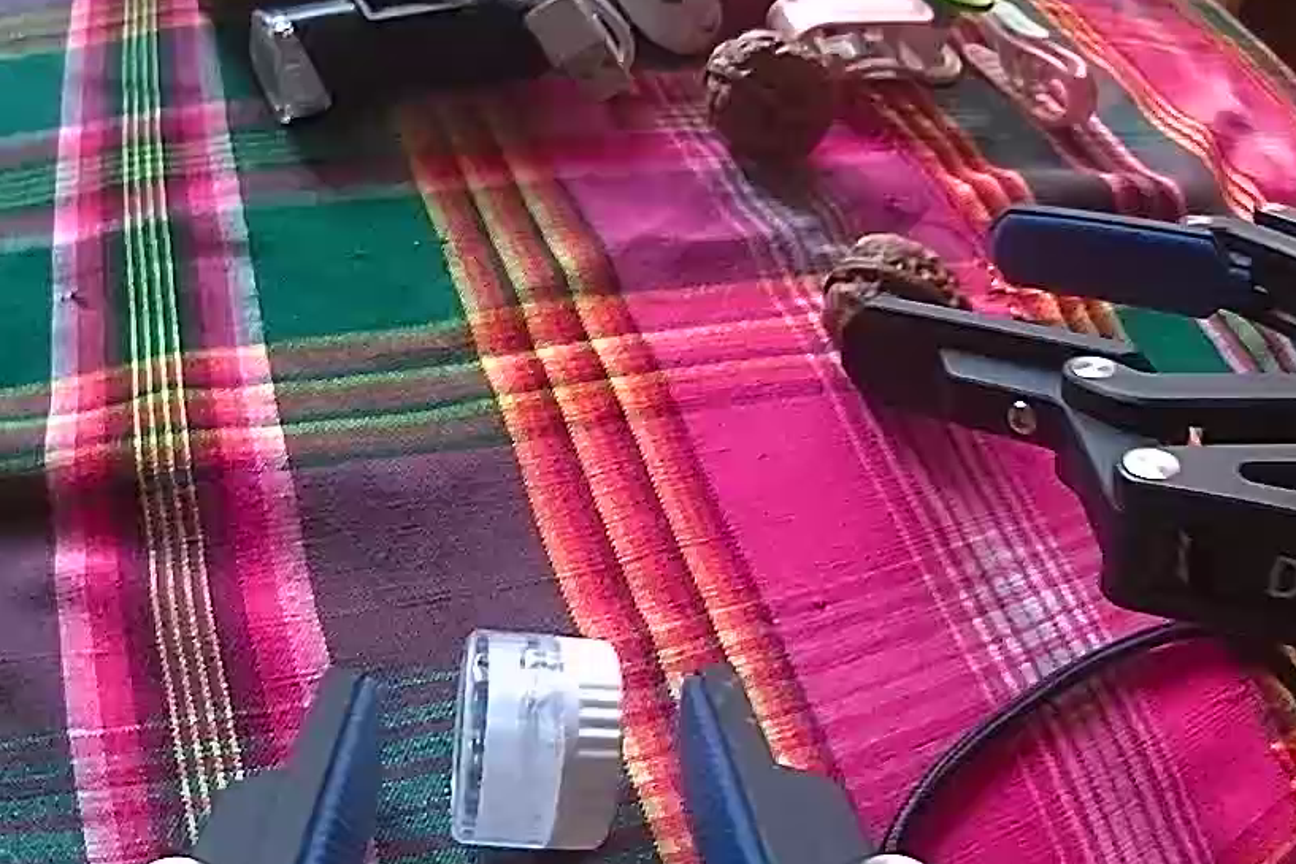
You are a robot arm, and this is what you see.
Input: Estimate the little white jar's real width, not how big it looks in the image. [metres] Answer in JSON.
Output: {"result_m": 0.020}
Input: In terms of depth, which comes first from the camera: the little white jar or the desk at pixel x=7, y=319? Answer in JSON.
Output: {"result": "little white jar"}
